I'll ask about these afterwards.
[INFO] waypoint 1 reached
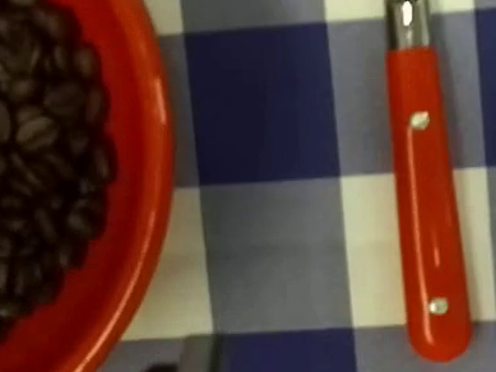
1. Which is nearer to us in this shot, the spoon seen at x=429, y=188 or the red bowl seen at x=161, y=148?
Between the spoon seen at x=429, y=188 and the red bowl seen at x=161, y=148, the lens is nearest to the red bowl.
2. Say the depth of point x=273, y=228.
The camera is separated from point x=273, y=228 by 265 mm.
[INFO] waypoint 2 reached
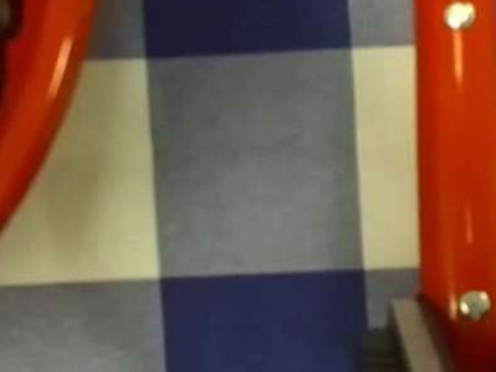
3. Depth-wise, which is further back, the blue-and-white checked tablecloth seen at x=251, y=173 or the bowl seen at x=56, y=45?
Comparing the bowl seen at x=56, y=45 and the blue-and-white checked tablecloth seen at x=251, y=173, the more distant object is the blue-and-white checked tablecloth.
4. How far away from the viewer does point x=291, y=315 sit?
Point x=291, y=315 lies at roughly 183 mm from the camera.
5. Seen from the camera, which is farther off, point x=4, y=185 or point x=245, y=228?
Seen from the camera, of point x=4, y=185 and point x=245, y=228 the further one is point x=245, y=228.
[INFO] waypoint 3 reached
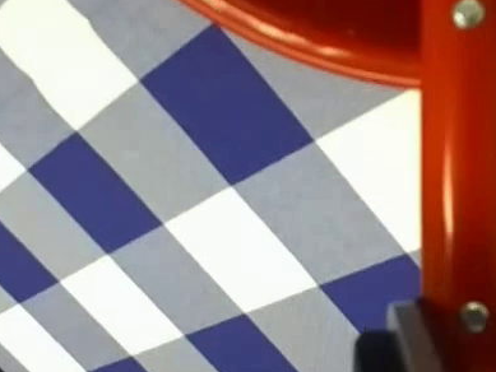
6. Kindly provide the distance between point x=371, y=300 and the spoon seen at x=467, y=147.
The distance from point x=371, y=300 to the spoon seen at x=467, y=147 is 148 mm.
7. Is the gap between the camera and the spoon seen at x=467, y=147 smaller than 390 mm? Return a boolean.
true
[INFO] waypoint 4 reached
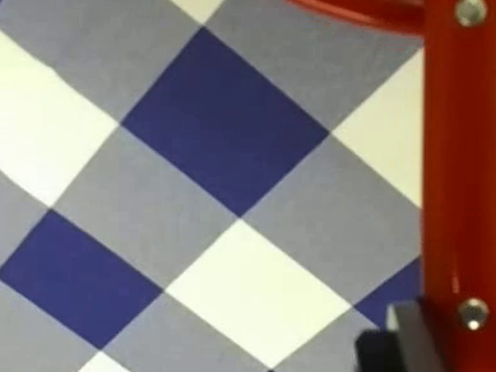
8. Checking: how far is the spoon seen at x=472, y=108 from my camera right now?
As far as I can tell, the spoon seen at x=472, y=108 is 156 mm from the camera.
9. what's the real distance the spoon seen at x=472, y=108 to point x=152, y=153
The estimated distance from point x=152, y=153 to the spoon seen at x=472, y=108 is 127 mm.
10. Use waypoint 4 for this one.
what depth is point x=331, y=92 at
The distance between the camera and point x=331, y=92 comes out to 240 mm.
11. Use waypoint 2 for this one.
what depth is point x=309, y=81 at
The depth of point x=309, y=81 is 184 mm.
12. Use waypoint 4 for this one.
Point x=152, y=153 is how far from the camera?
In camera coordinates, point x=152, y=153 has a depth of 265 mm.
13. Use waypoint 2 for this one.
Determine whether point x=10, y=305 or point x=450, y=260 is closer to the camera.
Out of point x=10, y=305 and point x=450, y=260, closest to the camera is point x=450, y=260.
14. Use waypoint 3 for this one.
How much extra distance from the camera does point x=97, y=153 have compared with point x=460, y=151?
With point x=460, y=151 set to zero depth, point x=97, y=153 sits at 165 mm.
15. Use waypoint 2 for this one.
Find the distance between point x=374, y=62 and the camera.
The estimated depth of point x=374, y=62 from the camera is 183 mm.
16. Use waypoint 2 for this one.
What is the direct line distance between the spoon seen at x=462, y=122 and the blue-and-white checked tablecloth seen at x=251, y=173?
Straight-line distance, the spoon seen at x=462, y=122 to the blue-and-white checked tablecloth seen at x=251, y=173: 43 mm.
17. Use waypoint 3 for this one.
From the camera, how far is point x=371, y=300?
Relative to the camera, point x=371, y=300 sits at a depth of 296 mm.
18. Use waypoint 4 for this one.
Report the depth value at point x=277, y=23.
In camera coordinates, point x=277, y=23 has a depth of 234 mm.
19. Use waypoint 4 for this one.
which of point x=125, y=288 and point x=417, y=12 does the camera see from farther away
Of the two, point x=125, y=288 and point x=417, y=12, the farther is point x=125, y=288.
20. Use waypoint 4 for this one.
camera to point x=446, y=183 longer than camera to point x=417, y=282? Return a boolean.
false
